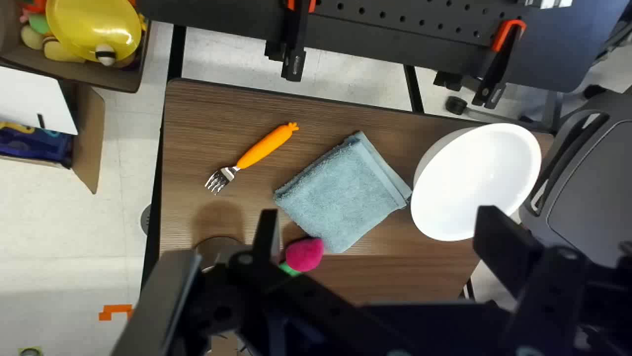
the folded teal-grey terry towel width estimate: 17 cm
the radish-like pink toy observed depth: 60 cm
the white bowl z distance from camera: 61 cm
